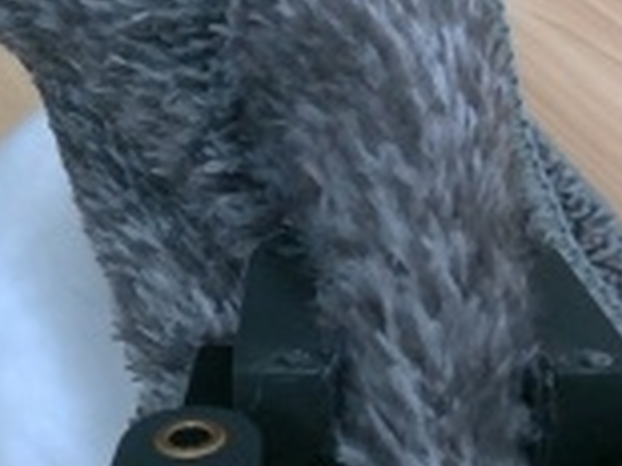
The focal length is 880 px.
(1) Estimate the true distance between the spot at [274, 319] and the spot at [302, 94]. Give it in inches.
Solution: 0.9
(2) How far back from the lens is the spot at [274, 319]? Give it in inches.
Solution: 3.3
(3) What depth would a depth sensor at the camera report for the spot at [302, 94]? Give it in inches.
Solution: 3.3
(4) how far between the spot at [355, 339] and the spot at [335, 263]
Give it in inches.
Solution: 0.3
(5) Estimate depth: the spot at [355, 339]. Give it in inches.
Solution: 3.1
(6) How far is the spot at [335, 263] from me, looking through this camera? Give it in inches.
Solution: 3.2
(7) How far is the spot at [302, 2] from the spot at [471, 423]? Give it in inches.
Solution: 1.7
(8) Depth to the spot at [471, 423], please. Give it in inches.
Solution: 2.9
